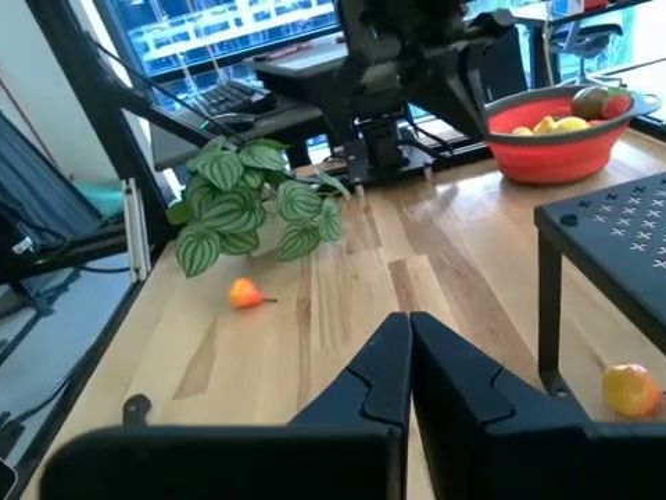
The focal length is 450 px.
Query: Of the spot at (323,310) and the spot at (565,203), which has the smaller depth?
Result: The spot at (565,203)
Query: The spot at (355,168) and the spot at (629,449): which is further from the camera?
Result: The spot at (355,168)
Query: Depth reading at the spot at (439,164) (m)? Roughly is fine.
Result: ~0.69 metres
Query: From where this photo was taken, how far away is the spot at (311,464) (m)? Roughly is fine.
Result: ~0.04 metres
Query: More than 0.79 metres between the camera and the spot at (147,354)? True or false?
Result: False
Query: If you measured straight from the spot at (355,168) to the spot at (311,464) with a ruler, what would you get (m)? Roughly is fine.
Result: ~0.70 metres
